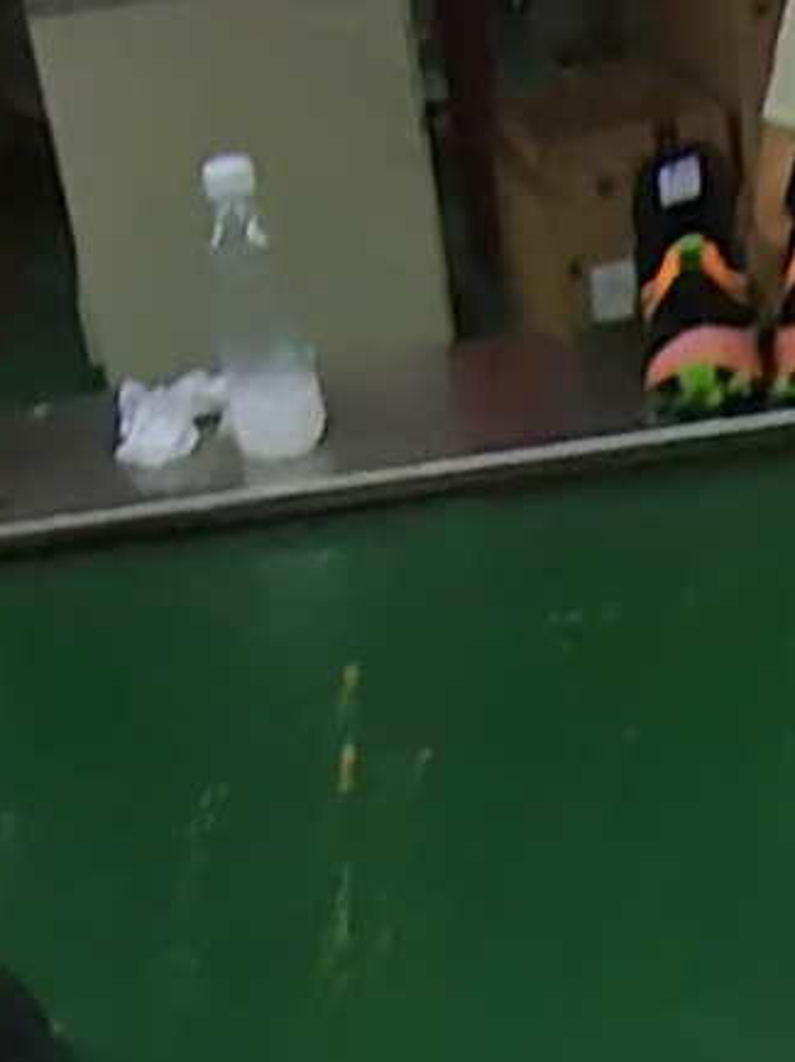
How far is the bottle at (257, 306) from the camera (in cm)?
121.6
